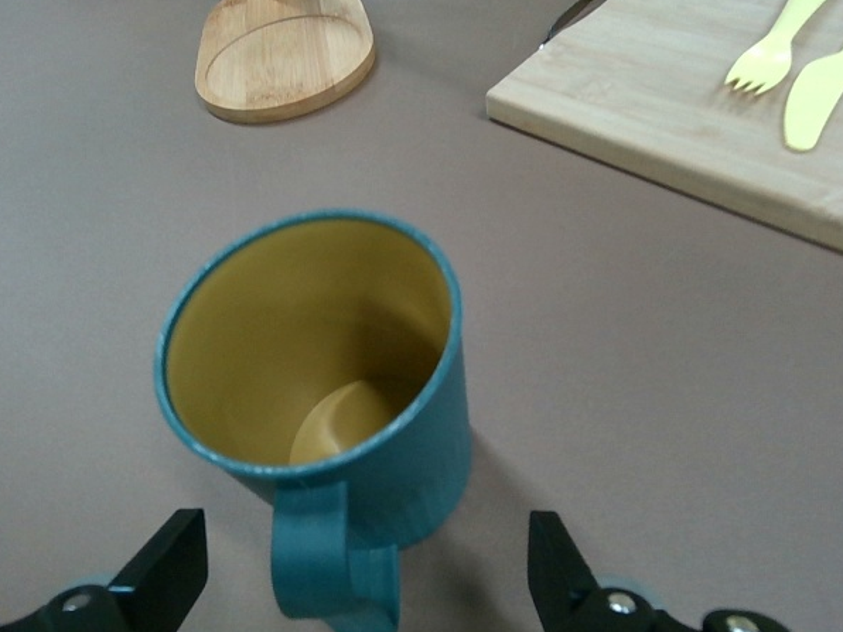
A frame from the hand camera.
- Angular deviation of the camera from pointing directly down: 37 deg
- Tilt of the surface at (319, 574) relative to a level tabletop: 45 deg
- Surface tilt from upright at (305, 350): 2 deg
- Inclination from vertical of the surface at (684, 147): 88 deg
